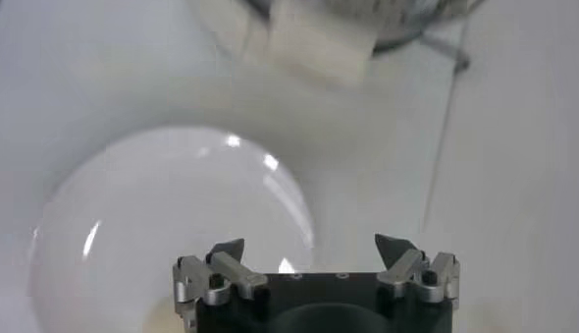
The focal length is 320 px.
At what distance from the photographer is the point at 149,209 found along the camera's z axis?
0.378m

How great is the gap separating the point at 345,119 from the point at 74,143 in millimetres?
338

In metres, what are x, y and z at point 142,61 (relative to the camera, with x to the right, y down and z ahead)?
(-0.169, -0.121, 0.376)

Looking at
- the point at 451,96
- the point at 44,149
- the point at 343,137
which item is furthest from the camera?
the point at 451,96

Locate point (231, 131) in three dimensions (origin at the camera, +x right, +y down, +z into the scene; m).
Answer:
(-0.074, -0.045, 0.413)

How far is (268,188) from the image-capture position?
414 mm

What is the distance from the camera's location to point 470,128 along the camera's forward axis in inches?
21.30

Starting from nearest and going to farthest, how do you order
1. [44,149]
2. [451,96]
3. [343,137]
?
[44,149] → [343,137] → [451,96]

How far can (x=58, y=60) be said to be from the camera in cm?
34.9

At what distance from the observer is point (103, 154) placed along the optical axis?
13.74 inches

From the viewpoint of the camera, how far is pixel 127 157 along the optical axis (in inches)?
14.15

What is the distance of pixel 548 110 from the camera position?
23.94 inches

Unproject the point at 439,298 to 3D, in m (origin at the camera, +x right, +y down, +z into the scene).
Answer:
(0.070, 0.061, 0.147)

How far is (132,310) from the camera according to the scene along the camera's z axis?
0.375 meters

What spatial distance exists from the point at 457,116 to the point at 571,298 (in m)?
0.480

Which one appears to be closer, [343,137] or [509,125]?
[343,137]

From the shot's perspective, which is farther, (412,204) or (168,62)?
(412,204)

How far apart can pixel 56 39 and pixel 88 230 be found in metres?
0.207

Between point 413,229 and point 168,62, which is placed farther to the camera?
point 413,229

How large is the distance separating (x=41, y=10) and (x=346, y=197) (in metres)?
0.423

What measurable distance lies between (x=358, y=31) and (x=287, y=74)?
20.5 centimetres

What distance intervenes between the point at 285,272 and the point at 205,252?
0.364ft

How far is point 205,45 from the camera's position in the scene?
39.9 centimetres
